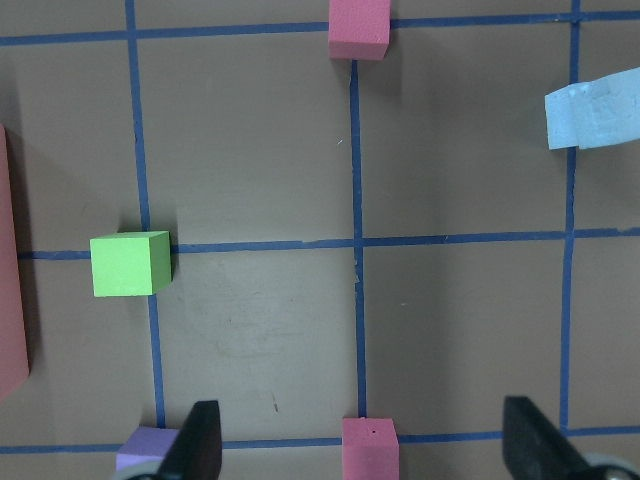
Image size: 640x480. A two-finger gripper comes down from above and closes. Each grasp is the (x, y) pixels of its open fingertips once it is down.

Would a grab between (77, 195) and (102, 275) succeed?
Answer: No

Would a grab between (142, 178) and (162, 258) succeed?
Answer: No

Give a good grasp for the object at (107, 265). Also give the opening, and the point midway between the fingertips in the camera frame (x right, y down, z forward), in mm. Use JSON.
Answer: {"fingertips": [[131, 224], [135, 299]], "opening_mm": 81, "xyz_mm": [-203, 22, 498]}

